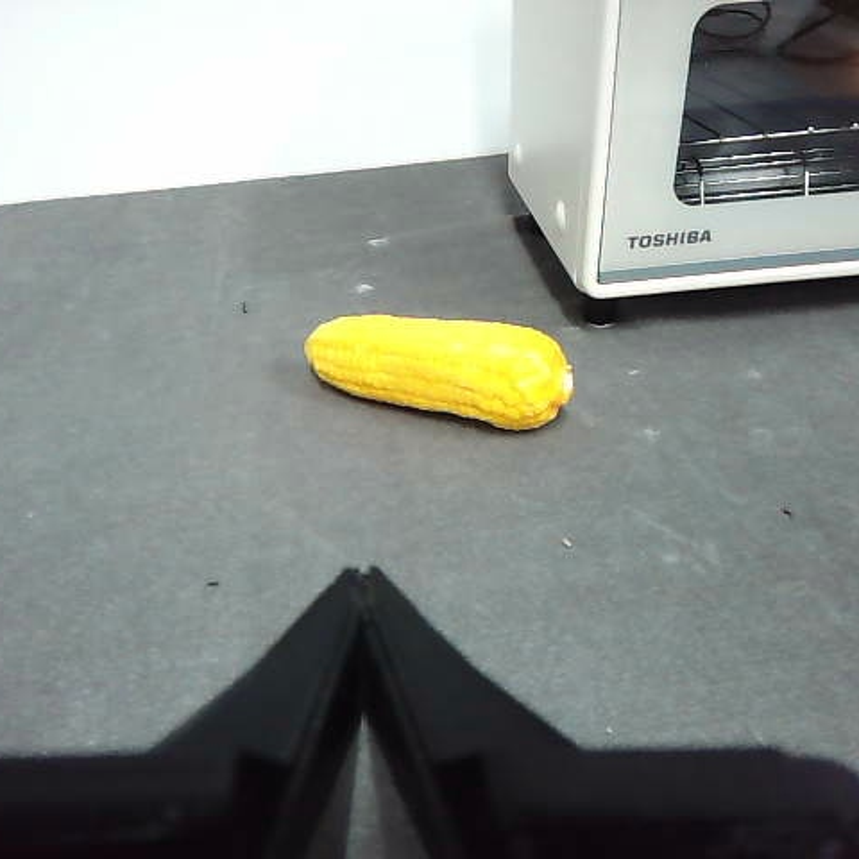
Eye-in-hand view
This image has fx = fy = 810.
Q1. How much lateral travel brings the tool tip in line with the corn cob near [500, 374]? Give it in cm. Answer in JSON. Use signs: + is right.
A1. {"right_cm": 5.8}

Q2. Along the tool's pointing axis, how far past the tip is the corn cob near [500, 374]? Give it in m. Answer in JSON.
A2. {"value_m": 0.225}

